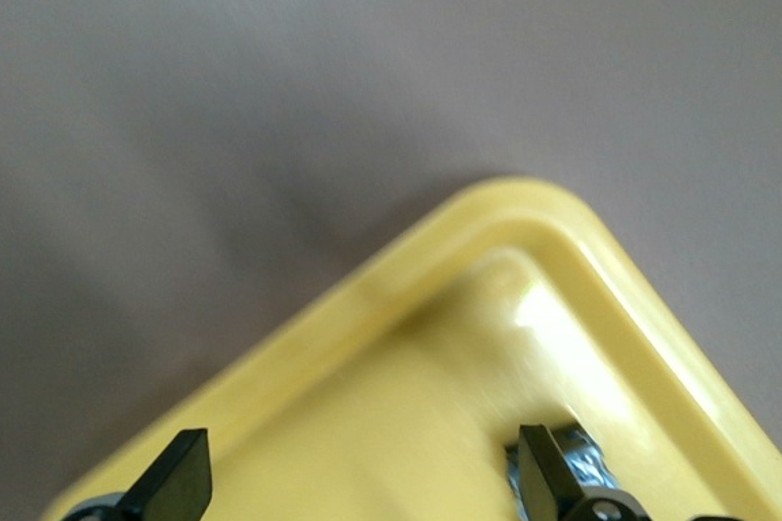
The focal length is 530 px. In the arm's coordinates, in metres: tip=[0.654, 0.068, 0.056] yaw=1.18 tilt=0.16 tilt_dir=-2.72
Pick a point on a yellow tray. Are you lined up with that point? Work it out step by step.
Yellow tray: at (371, 380)
Spot straight below the gripper: (388, 387)
Gap right in the image ≈ -0.008 m
Gap up in the image ≈ 0.003 m
Image right, in the arm's axes = (cos(yaw), sin(yaw)) = (cos(1.18), sin(1.18)) = (0.381, 0.925)
Image up, in the arm's axes = (-sin(yaw), cos(yaw)) = (-0.925, 0.381)
Move = gap right × image right + gap up × image up = -0.008 × (0.381, 0.925) + 0.003 × (-0.925, 0.381) = (-0.006, -0.006) m
New position = tip + move = (0.654, 0.068) + (-0.006, -0.006) = (0.648, 0.062) m
Distance to move = √((-0.006)² + (-0.006)²) = 0.008 m
Lined up (within 0.02 m)? 0.008 < 0.02, so yes
